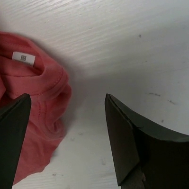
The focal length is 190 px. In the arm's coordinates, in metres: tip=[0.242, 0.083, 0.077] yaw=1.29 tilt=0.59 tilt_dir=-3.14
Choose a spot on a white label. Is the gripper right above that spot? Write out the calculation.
White label: pixel (24, 58)
Where the gripper would land: (80, 74)
Offset right in the picture ≈ -0.065 m
Offset up in the picture ≈ 0.017 m
Picture right, in the arm's axes = (cos(yaw), sin(yaw)) = (cos(1.29), sin(1.29)) = (0.277, 0.961)
Picture up, in the arm's axes = (-sin(yaw), cos(yaw)) = (-0.961, 0.277)
Move = offset right × picture right + offset up × picture up = -0.065 × (0.277, 0.961) + 0.017 × (-0.961, 0.277) = (-0.034, -0.058) m
New position = tip + move = (0.242, 0.083) + (-0.034, -0.058) = (0.208, 0.025) m
Length of the move = √((-0.034)² + (-0.058)²) = 0.067 m
Lined up (within 0.02 m)? 0.067 ≥ 0.02, so no
